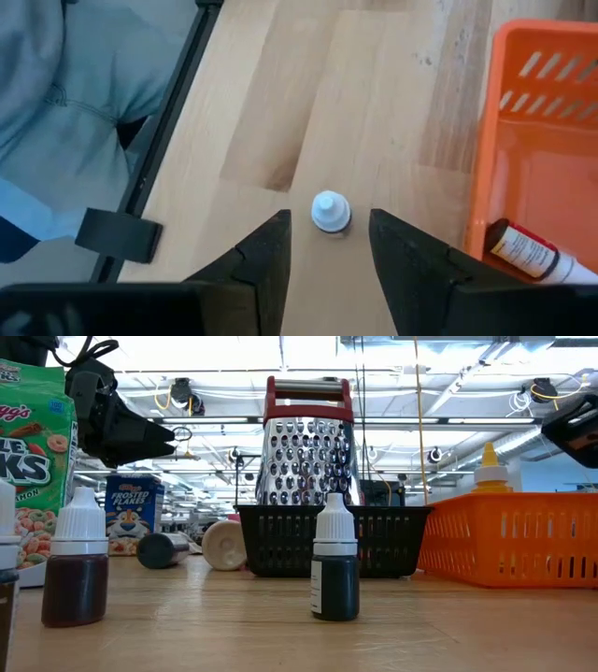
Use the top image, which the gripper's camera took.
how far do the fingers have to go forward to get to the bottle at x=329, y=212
About 1.6 centimeters along the axis.
